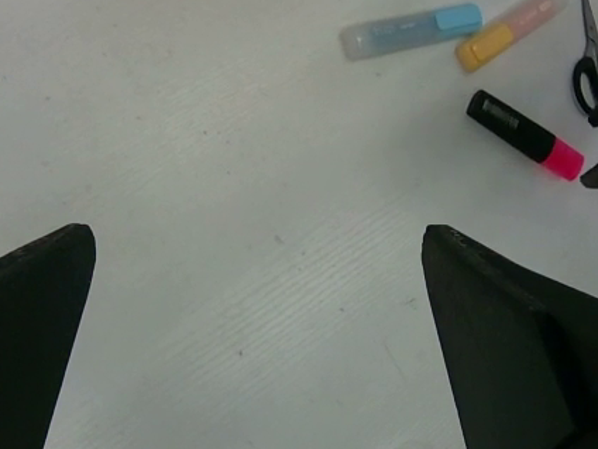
(1) If a hook dragged the yellow marker at column 545, row 4 horizontally until it reached the nearer side edge of the picture, would it move left or right?
Solution: right
(2) Which direction would be a mistaken instruction for sliding from the yellow marker at column 545, row 4 over to the light blue marker at column 368, row 40 in this image, left or right?
Solution: right
